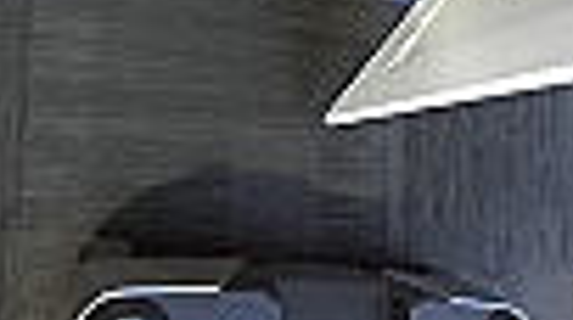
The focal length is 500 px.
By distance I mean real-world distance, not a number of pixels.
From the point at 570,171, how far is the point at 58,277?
1155 mm

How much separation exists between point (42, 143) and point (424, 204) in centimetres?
71.9

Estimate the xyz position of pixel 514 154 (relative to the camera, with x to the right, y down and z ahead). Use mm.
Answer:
(535, -13, 1149)

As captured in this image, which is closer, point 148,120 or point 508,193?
point 148,120

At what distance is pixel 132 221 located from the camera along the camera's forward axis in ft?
2.701

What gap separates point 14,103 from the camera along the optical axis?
30.06 inches

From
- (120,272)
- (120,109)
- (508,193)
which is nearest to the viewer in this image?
(120,272)

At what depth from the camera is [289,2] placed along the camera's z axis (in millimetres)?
936

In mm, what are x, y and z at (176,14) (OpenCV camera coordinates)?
(-183, -247, 857)

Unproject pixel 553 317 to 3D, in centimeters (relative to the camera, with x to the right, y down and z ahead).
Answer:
(65.2, 38.4, 119.3)

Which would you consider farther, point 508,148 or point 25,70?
point 508,148

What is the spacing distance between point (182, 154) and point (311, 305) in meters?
0.338

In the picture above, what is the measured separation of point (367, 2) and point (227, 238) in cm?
54.0

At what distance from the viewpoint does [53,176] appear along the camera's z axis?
2.565 ft

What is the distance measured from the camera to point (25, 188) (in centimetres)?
76.7

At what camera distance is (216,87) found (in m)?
0.881

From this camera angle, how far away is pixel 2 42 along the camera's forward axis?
760 millimetres

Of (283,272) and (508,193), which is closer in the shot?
(283,272)

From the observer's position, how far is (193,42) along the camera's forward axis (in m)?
0.867

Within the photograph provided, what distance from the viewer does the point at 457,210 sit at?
108.1 cm

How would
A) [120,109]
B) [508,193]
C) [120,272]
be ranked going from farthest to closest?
[508,193]
[120,109]
[120,272]

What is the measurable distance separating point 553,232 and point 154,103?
3.212ft

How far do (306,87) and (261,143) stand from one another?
14.0 centimetres
